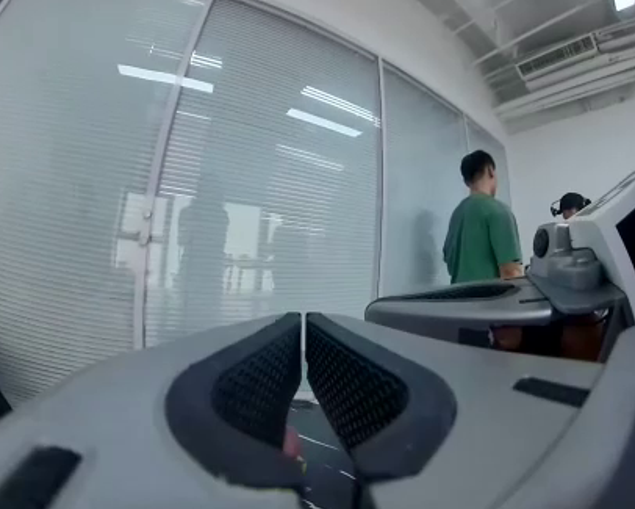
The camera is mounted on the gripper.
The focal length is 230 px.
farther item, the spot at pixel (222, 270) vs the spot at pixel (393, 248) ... the spot at pixel (393, 248)
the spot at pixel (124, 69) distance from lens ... 0.545 m
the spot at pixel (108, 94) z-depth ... 0.540 m
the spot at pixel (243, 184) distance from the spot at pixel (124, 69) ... 0.678 m
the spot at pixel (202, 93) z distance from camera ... 0.723 m
